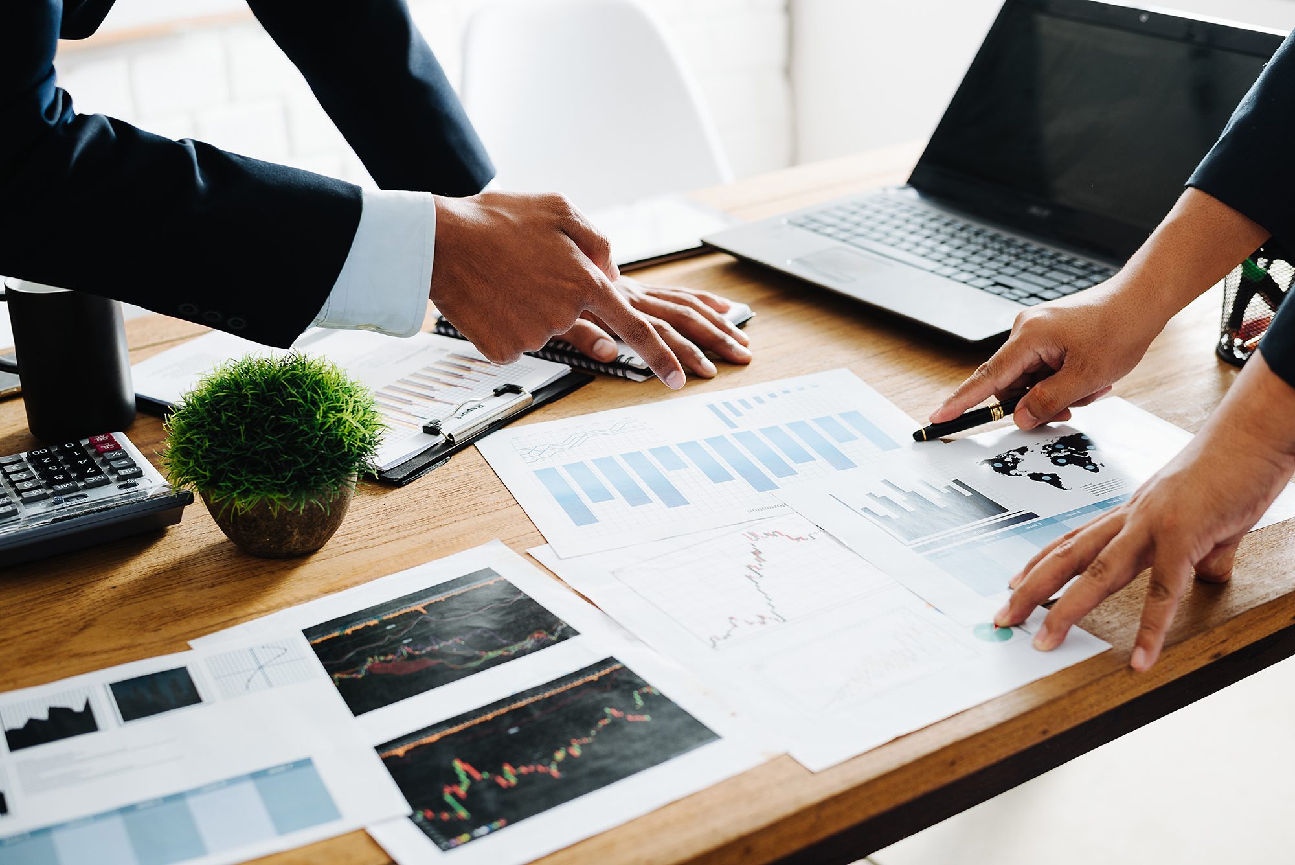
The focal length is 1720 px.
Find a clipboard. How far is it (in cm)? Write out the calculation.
Pixel: (457, 440)
Edges: (138, 409), (593, 378)
Size in the image = √((593 − 138)² + (409 − 378)²) = 456 px
Real size ≈ 31.0 cm
Distance = focal length × real size ÷ size in the image = 1720 × 31.0 ÷ 456 = 116.9 cm
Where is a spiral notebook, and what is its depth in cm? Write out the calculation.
Pixel: (610, 368)
Edges: (436, 332), (752, 316)
Size in the image = √((752 − 436)² + (332 − 316)²) = 316 px
Real size ≈ 23.4 cm
Distance = focal length × real size ÷ size in the image = 1720 × 23.4 ÷ 316 = 127.4 cm
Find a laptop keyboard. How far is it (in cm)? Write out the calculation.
Pixel: (956, 249)
Edges: (787, 220), (1114, 275)
Size in the image = √((1114 − 787)² + (275 − 220)²) = 332 px
Real size ≈ 27.1 cm
Distance = focal length × real size ÷ size in the image = 1720 × 27.1 ÷ 332 = 140.4 cm
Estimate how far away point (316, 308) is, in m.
1.081
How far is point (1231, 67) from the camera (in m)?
1.324
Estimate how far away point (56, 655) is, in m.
0.956
